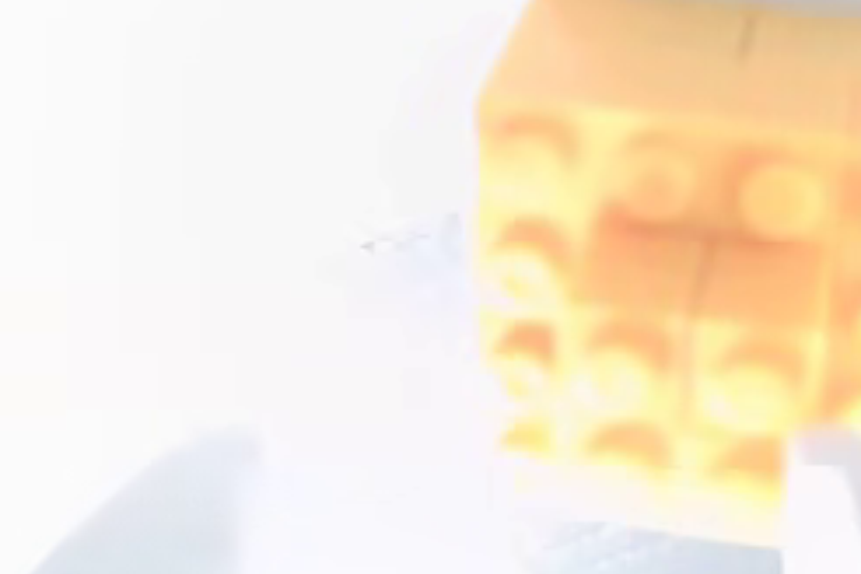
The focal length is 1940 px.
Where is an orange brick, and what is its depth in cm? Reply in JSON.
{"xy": [729, 257], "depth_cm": 12.3}
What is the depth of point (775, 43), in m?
0.133
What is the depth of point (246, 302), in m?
0.160
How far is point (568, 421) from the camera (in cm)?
12.4
